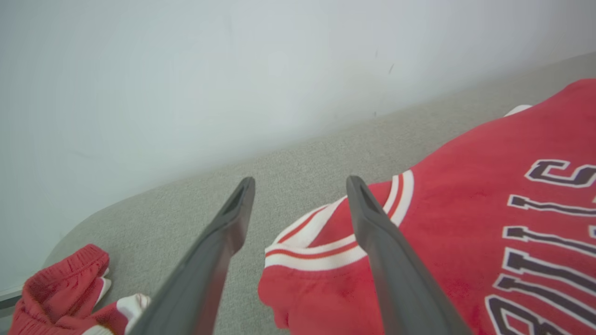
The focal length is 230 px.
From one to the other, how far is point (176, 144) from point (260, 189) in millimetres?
262

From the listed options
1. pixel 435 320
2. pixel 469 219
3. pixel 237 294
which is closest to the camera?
pixel 435 320

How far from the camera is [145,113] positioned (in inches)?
14.76

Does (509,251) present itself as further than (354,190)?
Yes

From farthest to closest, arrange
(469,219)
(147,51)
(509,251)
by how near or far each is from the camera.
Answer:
(147,51)
(469,219)
(509,251)

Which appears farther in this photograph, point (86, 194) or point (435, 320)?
point (86, 194)

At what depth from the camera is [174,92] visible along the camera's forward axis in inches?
14.41

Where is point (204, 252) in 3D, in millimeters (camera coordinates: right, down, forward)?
(-30, 24, 71)

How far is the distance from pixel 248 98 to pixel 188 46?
0.388 feet

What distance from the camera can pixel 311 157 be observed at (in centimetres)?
28.7

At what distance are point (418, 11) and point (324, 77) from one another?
190mm

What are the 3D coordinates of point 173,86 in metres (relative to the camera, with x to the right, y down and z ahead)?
(-0.205, -0.149, 0.360)

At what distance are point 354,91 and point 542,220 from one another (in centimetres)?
36.7

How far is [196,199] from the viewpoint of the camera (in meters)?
0.27

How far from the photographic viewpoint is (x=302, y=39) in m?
0.36

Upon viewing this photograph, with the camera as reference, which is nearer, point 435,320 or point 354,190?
point 435,320

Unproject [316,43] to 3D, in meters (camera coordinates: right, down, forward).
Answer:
(0.028, -0.224, 0.370)

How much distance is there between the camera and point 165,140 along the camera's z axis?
1.362 feet

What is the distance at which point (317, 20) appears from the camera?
1.143 feet

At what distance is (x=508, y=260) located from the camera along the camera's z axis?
0.13m

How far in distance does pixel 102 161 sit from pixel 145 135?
105 millimetres

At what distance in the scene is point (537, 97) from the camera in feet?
0.99

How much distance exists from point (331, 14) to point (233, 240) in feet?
1.28
